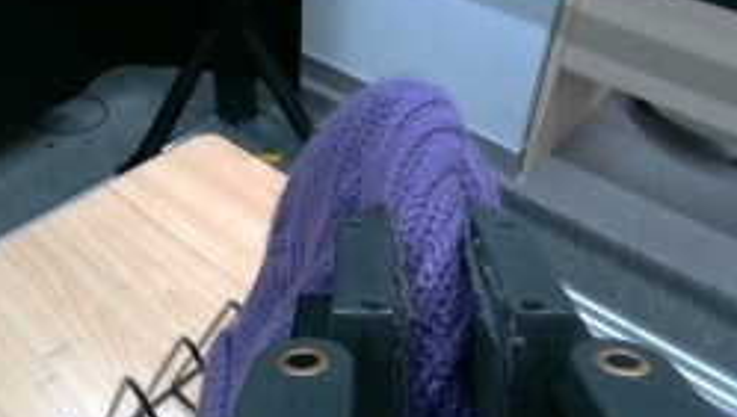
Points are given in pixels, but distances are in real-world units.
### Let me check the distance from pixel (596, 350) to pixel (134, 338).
506 mm

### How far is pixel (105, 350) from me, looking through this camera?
512 mm

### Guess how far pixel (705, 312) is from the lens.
1348 mm

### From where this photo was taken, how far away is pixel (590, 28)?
1370 mm

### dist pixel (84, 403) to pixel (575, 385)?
486 mm

